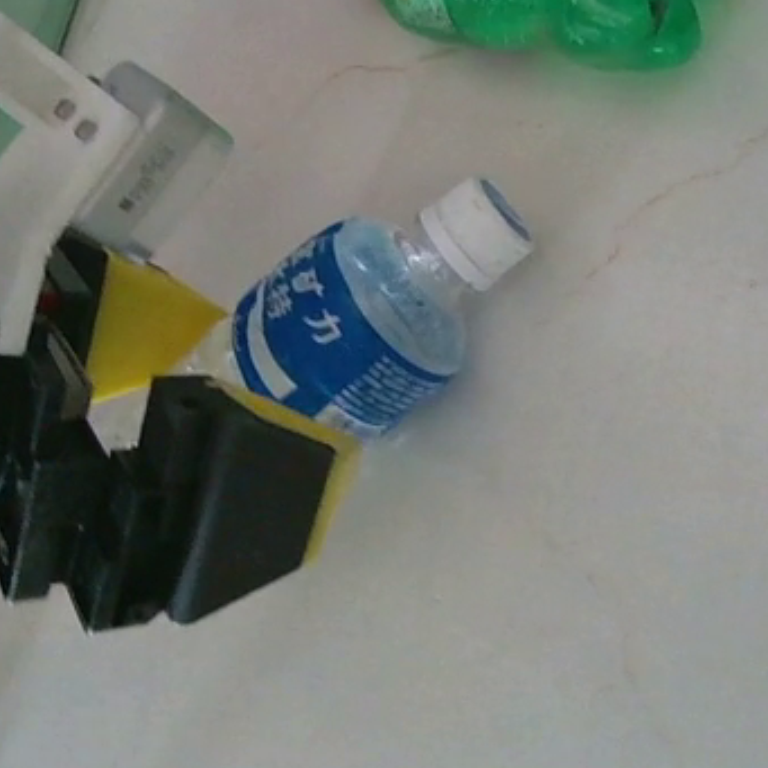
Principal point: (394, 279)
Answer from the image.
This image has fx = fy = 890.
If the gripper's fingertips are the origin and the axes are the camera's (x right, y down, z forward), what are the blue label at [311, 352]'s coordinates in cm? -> (-2.5, -1.2, 16.3)
